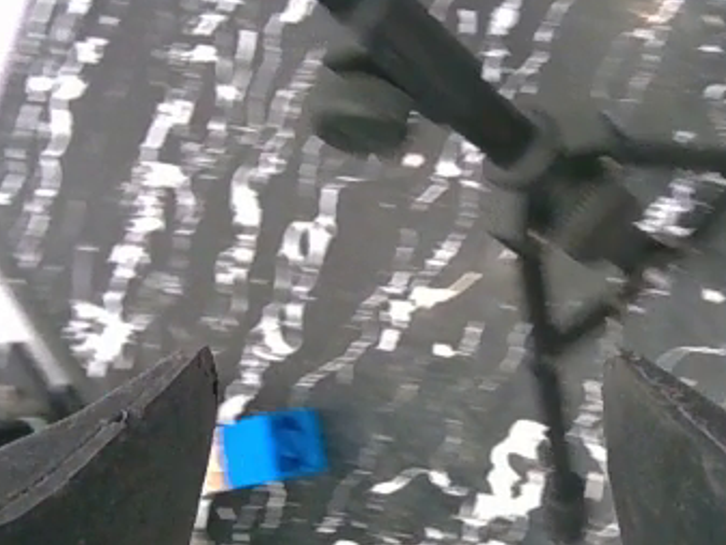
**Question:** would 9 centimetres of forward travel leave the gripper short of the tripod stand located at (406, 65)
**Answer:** nope

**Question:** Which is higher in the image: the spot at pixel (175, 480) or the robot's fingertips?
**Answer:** the robot's fingertips

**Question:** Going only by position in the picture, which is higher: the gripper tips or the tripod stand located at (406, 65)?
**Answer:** the tripod stand located at (406, 65)

